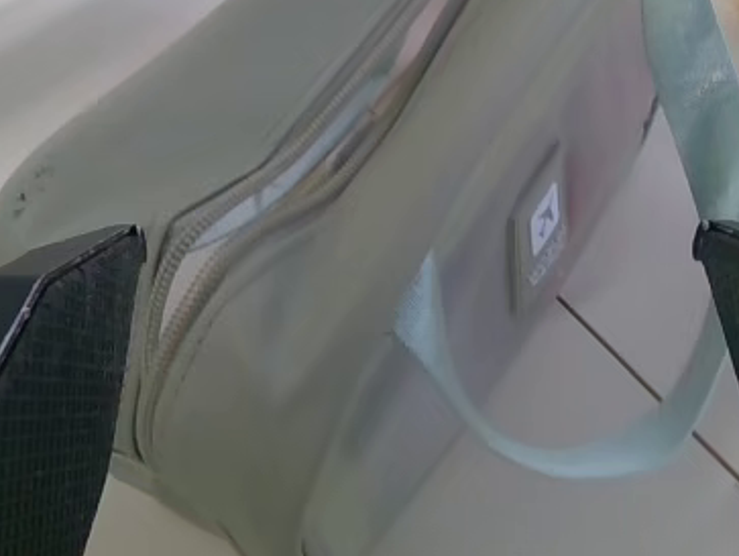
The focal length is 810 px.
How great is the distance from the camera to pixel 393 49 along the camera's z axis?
0.637 ft

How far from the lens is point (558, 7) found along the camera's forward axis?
0.659 ft

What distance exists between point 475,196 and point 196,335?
6.8cm

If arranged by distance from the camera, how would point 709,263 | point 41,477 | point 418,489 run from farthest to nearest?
point 418,489 → point 709,263 → point 41,477

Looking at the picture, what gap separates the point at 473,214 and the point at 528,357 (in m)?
0.137

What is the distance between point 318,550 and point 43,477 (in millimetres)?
126

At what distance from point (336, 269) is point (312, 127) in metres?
0.035

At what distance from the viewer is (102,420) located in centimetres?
8.4

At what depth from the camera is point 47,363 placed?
0.072 m

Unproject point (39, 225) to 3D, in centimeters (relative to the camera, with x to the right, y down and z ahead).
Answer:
(-7.0, -1.1, 17.0)

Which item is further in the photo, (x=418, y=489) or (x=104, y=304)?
(x=418, y=489)

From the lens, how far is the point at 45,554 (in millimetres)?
70

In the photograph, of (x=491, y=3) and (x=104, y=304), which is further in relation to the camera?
(x=491, y=3)

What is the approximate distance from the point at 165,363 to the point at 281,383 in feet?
0.079

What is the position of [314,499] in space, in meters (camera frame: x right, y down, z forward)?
(-0.011, 0.044, 0.166)

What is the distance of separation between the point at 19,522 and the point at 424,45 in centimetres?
16.1

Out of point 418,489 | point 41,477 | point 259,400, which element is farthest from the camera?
point 418,489

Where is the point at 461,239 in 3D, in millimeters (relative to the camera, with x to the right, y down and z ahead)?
(20, -9, 179)

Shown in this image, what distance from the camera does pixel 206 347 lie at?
0.530ft

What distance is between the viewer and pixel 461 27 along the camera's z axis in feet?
0.672

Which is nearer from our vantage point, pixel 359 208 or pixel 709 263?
pixel 709 263

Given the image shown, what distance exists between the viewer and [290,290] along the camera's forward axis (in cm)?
16.7

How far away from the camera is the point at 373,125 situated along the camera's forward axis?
0.188 m
